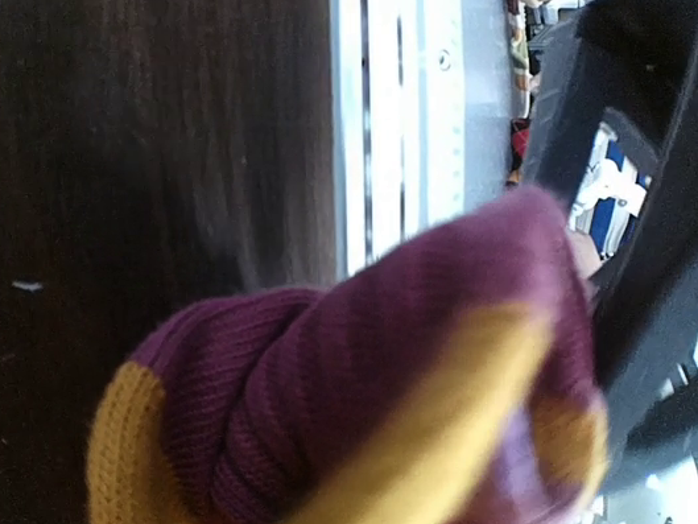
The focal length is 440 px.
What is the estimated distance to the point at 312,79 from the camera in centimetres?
10.1

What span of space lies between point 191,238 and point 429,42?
14.4 centimetres

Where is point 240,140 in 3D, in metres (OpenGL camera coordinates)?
(-0.021, 0.024, -0.083)

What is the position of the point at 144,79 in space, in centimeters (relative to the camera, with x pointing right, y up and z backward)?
(-3.2, 2.8, -6.0)

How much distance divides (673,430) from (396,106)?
130mm

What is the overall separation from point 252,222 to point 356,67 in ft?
0.201

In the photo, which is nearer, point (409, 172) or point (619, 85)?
point (619, 85)

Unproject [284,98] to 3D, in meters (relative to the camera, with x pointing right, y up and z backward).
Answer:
(-0.014, 0.036, -0.093)

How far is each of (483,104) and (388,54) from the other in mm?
159

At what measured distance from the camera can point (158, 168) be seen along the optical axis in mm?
66

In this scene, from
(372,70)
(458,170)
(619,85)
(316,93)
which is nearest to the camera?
(619,85)

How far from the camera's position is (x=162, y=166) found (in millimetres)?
67

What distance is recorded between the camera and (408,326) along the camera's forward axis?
0.046 metres

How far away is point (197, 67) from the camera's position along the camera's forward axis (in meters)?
0.069

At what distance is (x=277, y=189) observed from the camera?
0.096 meters

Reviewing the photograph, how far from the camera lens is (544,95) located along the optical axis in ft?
0.272

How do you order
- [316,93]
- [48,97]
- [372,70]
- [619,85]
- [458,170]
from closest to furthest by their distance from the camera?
[48,97], [619,85], [316,93], [372,70], [458,170]

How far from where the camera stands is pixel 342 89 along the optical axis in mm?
115

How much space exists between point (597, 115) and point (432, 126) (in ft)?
0.352

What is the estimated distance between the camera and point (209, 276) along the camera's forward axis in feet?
0.260

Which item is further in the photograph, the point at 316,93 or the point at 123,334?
the point at 316,93

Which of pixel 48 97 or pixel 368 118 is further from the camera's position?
pixel 368 118
